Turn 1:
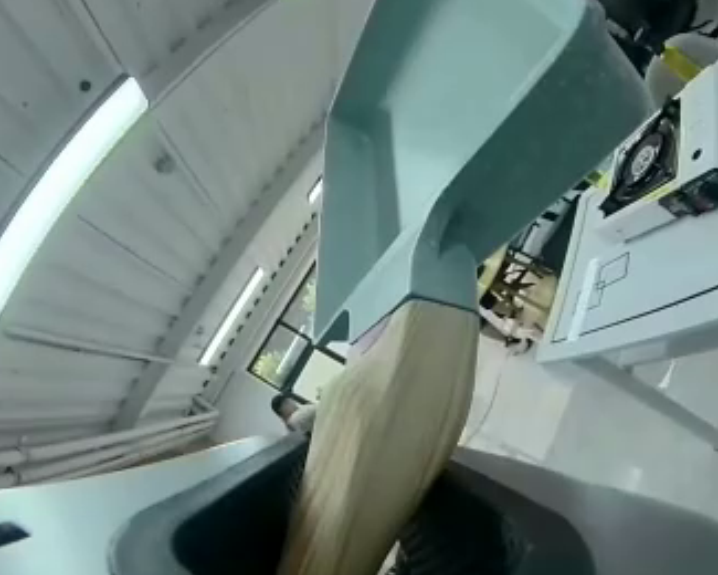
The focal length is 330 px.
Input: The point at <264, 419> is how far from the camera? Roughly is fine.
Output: 4.6 metres
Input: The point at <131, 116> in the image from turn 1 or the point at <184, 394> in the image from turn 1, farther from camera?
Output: the point at <184, 394> in the image from turn 1
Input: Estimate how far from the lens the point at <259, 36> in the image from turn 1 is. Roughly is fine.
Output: 2.0 metres
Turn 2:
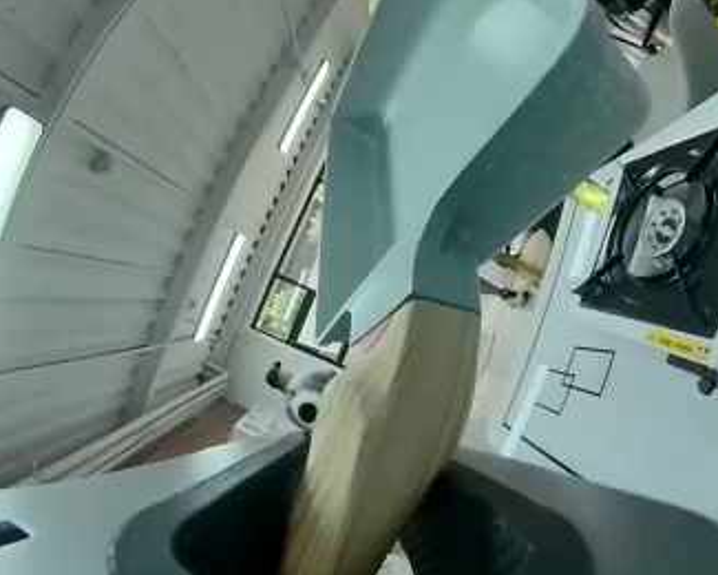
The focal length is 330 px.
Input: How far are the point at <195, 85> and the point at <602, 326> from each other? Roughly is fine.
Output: 2.8 metres
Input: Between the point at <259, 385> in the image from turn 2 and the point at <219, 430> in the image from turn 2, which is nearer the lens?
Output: the point at <219, 430> in the image from turn 2
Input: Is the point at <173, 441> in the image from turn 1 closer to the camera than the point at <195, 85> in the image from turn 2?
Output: no
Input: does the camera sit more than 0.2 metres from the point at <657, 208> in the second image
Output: yes
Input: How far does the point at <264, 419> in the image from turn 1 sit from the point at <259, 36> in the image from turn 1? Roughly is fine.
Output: 4.6 metres
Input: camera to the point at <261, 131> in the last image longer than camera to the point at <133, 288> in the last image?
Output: yes
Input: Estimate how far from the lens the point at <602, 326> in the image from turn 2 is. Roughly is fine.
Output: 0.3 metres
